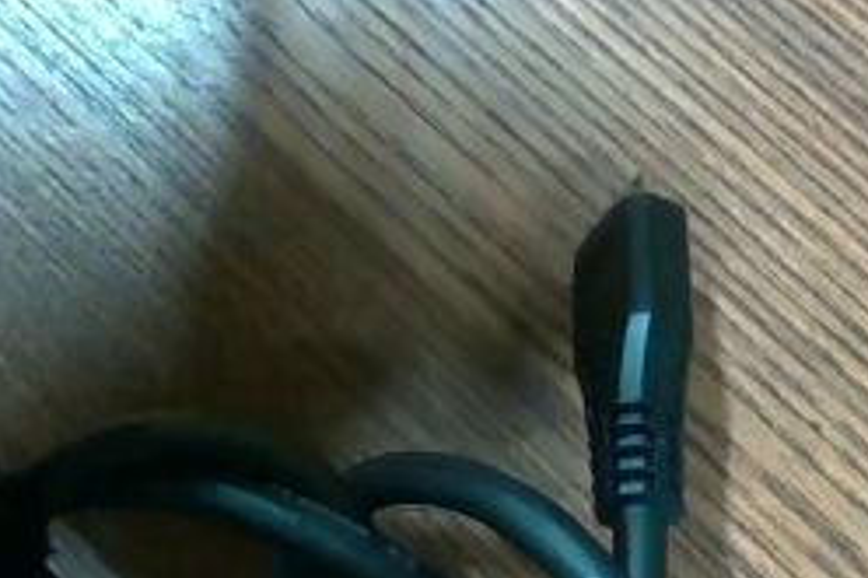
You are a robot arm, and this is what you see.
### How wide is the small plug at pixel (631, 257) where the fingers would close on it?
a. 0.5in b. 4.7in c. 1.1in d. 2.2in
a.

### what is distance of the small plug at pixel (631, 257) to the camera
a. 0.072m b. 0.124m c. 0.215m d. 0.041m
b.

